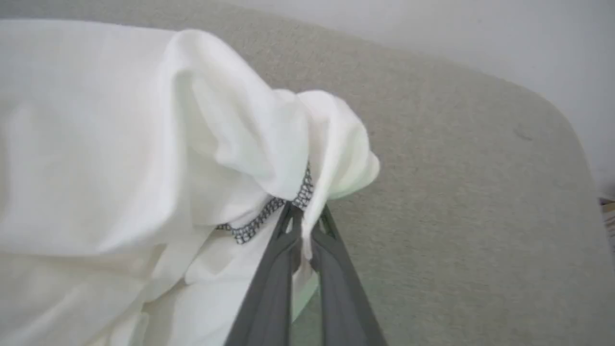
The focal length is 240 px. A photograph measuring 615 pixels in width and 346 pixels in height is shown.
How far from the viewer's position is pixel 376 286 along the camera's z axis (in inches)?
5.70

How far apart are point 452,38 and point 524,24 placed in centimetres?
8.3

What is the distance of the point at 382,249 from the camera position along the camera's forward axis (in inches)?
6.06

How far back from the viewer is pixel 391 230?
0.16 metres

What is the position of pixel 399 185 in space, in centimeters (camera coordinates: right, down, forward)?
(7.0, 1.0, 17.5)

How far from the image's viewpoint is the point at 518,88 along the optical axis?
0.26 m

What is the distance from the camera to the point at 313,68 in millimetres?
213

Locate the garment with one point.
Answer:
(144, 144)

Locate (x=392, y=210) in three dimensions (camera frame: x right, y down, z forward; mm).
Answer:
(62, 27, 166)

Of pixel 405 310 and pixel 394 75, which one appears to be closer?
pixel 405 310

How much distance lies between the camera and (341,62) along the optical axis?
224 millimetres

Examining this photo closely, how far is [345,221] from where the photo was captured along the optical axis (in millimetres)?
157

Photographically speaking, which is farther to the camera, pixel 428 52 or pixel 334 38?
pixel 428 52

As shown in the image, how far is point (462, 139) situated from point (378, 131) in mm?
81

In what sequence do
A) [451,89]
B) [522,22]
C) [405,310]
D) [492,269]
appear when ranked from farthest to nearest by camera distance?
[522,22] → [451,89] → [492,269] → [405,310]

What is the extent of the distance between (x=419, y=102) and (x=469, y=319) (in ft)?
0.57

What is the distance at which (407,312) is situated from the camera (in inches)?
5.61

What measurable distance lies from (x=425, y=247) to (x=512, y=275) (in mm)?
72
